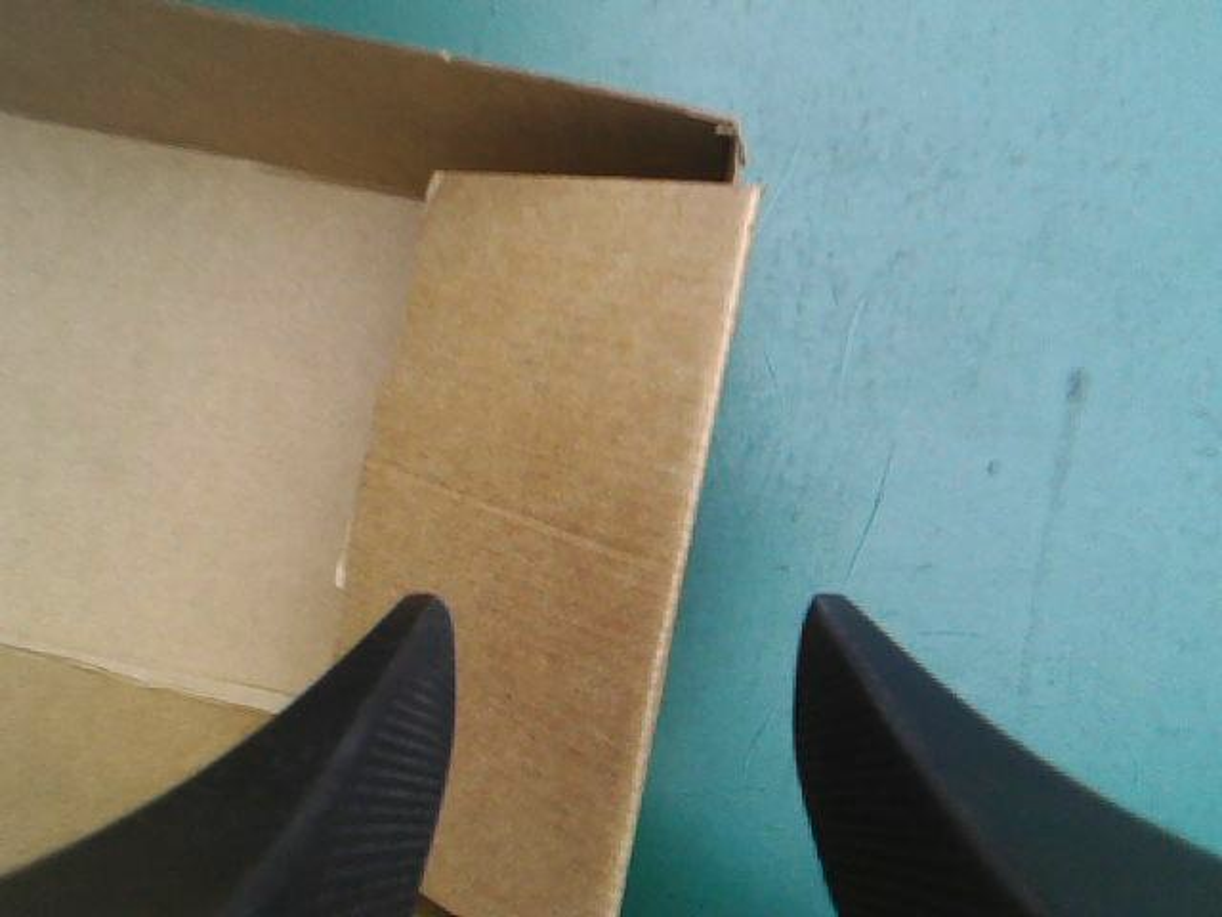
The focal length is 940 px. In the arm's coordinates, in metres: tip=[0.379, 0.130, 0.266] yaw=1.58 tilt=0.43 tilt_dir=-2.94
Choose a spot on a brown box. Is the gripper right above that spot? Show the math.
Brown box: pixel (302, 392)
Where the gripper would land: (643, 593)
Error right in the image ~ -0.120 m
Error up in the image ~ 0.049 m
Image right, in the arm's axes = (cos(yaw), sin(yaw)) = (cos(1.58), sin(1.58)) = (-0.009, 1.000)
Image up, in the arm's axes = (-sin(yaw), cos(yaw)) = (-1.000, -0.009)
Move = error right * image right + error up * image up = -0.120 * (-0.009, 1.000) + 0.049 * (-1.000, -0.009) = (-0.048, -0.120) m
Goal = tip + move = (0.379, 0.130) + (-0.048, -0.120) = (0.331, 0.010) m
Distance to move = sqrt((-0.048)**2 + (-0.120)**2) = 0.129 m
Lined up (within 0.02 m)? 0.129 >= 0.02, so no
